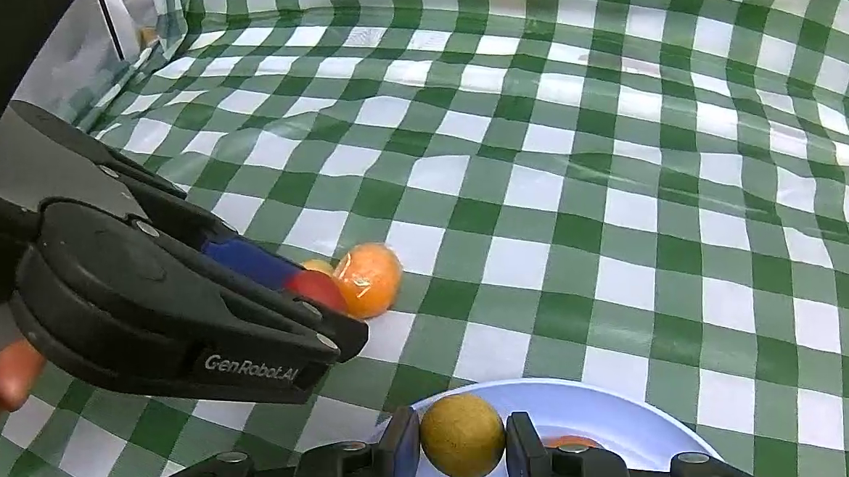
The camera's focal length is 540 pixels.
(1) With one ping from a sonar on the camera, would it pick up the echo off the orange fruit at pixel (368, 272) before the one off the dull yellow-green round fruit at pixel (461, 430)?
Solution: no
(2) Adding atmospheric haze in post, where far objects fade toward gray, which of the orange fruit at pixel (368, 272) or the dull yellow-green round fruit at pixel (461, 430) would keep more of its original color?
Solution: the dull yellow-green round fruit
